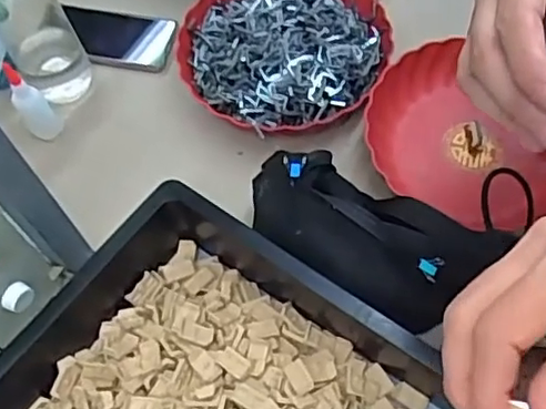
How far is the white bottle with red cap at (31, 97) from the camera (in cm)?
71.6
